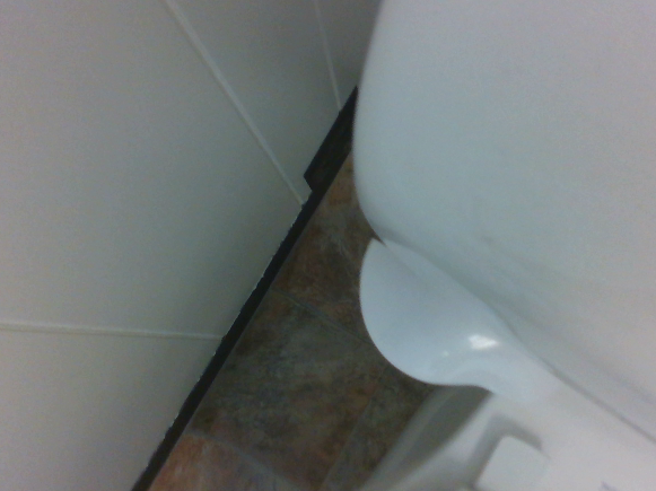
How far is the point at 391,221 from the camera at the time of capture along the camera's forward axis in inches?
7.04

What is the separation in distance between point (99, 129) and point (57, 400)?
0.200 meters

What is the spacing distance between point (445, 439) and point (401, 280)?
285 mm

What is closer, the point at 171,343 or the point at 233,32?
the point at 233,32

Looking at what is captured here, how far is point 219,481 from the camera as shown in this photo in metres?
0.761

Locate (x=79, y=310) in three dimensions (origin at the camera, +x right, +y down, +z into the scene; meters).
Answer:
(-0.144, 0.038, 0.400)

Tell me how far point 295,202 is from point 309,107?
129 millimetres

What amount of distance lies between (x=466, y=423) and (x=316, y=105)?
28.7 cm

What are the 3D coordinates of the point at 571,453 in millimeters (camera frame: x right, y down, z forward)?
(152, 129, 430)

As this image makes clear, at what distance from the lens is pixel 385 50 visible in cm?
16.5

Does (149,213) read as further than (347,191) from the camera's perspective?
No

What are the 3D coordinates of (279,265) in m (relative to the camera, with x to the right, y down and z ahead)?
(-0.052, 0.022, 0.736)

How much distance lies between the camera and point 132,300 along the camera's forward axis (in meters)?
0.457

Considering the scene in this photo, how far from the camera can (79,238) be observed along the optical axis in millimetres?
358

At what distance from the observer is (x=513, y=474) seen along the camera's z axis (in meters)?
0.421

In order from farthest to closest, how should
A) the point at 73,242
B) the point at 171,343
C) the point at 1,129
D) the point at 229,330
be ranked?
the point at 229,330 > the point at 171,343 > the point at 73,242 > the point at 1,129

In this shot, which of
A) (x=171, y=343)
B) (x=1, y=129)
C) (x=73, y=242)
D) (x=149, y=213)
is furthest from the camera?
(x=171, y=343)

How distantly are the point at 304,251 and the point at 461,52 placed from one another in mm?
619

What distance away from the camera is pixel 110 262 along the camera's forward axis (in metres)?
0.401

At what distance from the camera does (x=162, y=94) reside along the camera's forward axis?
0.353 metres

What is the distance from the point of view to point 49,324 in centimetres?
37.7

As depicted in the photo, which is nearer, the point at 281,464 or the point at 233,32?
the point at 233,32

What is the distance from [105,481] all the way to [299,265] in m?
0.296
